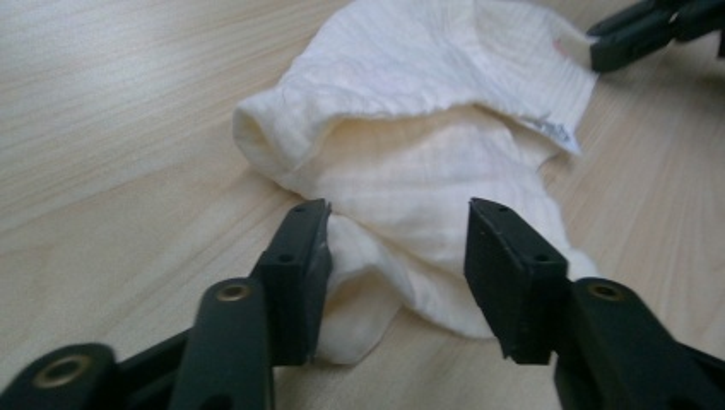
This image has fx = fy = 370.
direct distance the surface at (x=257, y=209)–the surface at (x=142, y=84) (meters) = 0.077
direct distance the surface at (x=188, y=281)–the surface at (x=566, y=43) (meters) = 0.256
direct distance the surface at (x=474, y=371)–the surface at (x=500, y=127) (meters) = 0.115
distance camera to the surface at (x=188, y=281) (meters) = 0.117
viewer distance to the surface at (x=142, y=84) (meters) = 0.154
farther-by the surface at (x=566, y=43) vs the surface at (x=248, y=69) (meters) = 0.063
